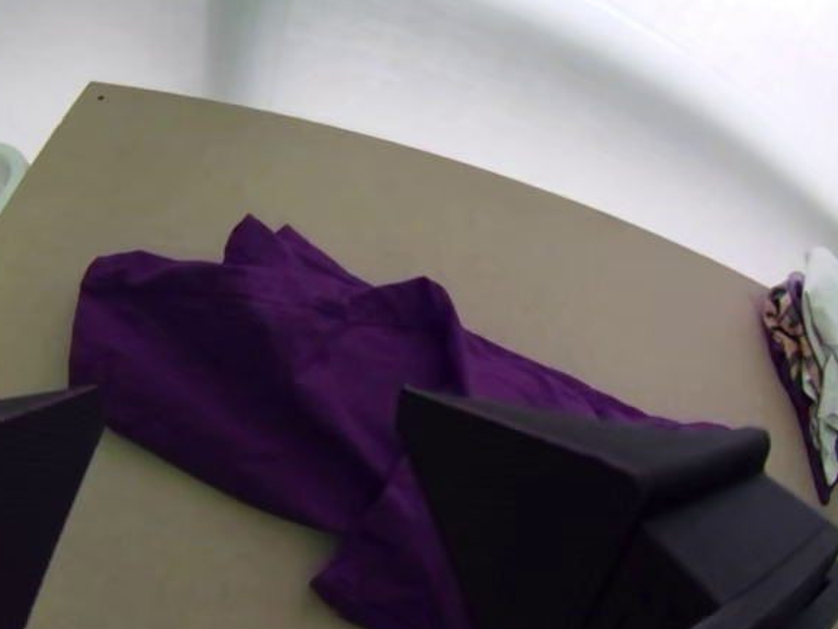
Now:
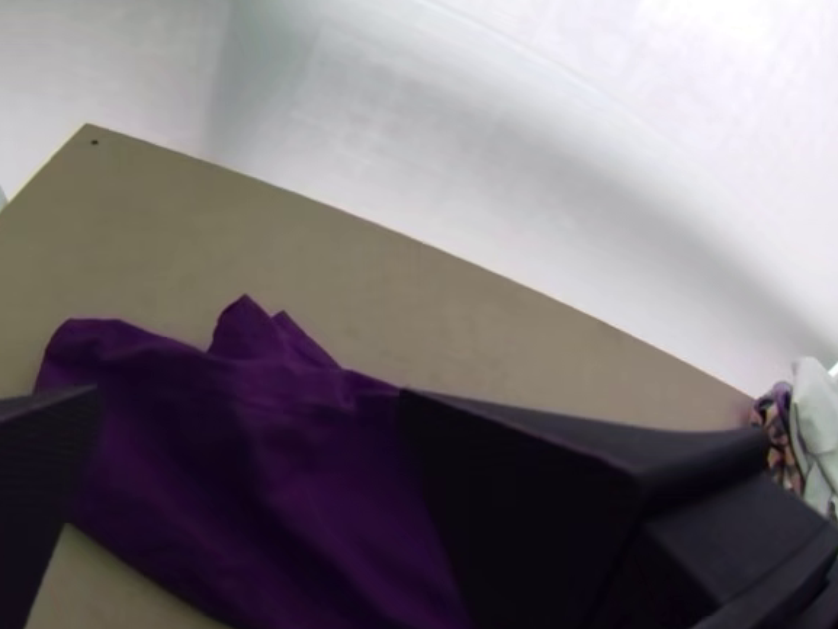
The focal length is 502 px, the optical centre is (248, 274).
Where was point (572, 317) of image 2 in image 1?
[577, 212]
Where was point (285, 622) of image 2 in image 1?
[313, 504]
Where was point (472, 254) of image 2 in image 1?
[476, 159]
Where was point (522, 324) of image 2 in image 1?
[525, 221]
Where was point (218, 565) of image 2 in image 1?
[249, 455]
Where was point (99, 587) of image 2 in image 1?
[148, 489]
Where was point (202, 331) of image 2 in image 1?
[215, 248]
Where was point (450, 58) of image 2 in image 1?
out of view
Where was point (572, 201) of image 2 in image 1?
[566, 100]
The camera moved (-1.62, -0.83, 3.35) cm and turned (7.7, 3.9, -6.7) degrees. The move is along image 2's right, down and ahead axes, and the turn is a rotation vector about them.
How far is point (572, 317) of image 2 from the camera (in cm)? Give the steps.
Match in image 1: (577, 212)
Lens distortion: too large to triangulate
Depth by eye ~ 44.3 cm
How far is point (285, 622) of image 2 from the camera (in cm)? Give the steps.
Match in image 1: (313, 504)
Lens distortion: too large to triangulate
Depth by eye ~ 20.1 cm
